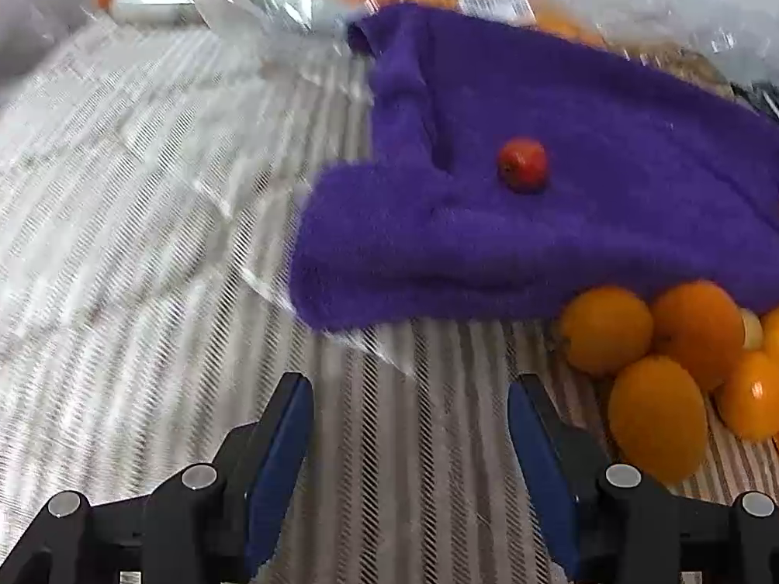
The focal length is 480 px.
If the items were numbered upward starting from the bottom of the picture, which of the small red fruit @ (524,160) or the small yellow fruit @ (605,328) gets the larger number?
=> the small red fruit
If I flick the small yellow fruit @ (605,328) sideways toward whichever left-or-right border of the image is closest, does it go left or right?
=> right
